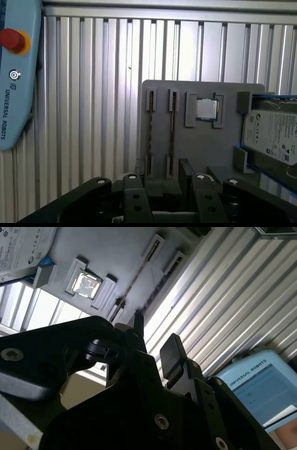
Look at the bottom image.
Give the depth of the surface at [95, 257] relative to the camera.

Around 261 mm.

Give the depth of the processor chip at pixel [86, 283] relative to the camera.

Around 270 mm.

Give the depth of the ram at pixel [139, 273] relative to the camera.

Around 272 mm.

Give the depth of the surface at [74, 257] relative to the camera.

Around 260 mm.

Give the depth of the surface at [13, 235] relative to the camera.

Around 171 mm.

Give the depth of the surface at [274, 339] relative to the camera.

Around 344 mm.

